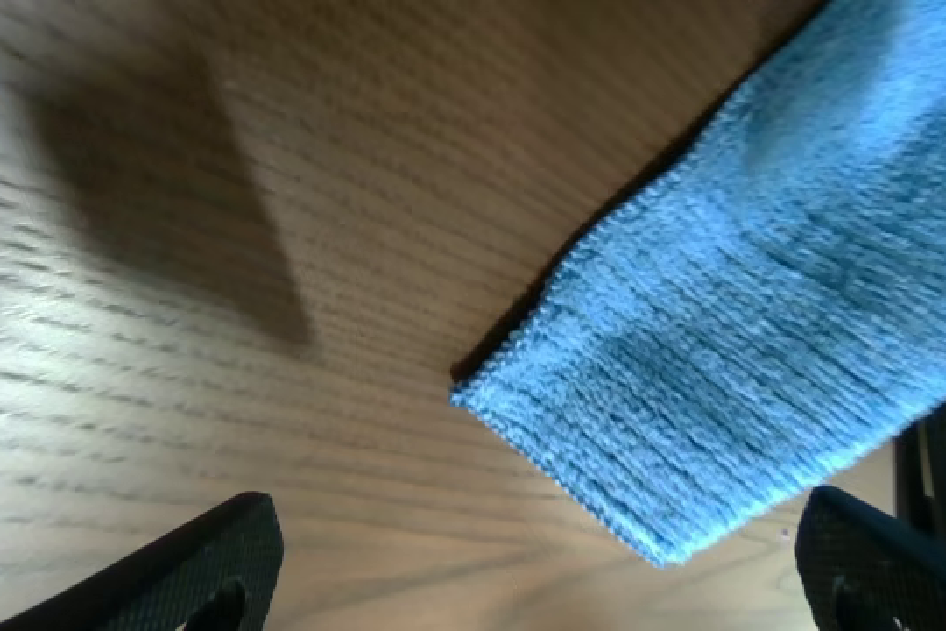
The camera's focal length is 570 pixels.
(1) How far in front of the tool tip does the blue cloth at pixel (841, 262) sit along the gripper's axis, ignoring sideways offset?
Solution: 6 centimeters along the approach axis.
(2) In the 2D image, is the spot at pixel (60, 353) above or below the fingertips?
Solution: In the 2D image, the spot at pixel (60, 353) is above the fingertips.
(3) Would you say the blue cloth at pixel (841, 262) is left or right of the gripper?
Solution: Confirmed: right.
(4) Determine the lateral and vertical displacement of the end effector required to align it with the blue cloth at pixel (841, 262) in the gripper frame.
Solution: It's 8 centimeters right and 2 centimeters up.
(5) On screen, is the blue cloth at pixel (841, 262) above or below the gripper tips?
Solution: The blue cloth at pixel (841, 262) appears above the gripper tips in the frame.
